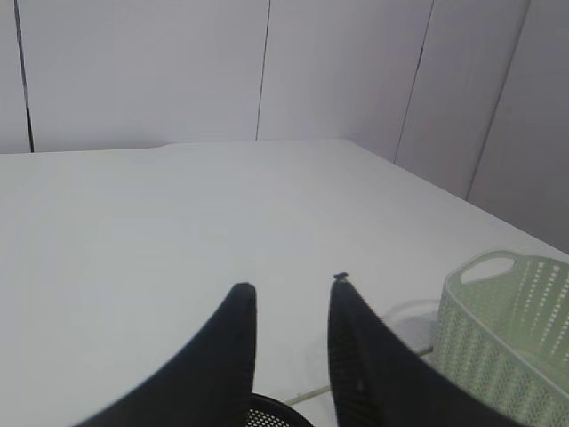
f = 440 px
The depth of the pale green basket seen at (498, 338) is 27.5 cm.
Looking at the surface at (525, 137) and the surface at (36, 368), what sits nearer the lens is the surface at (36, 368).
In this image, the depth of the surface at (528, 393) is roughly 25.9 cm.
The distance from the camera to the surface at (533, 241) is 62.7 cm.
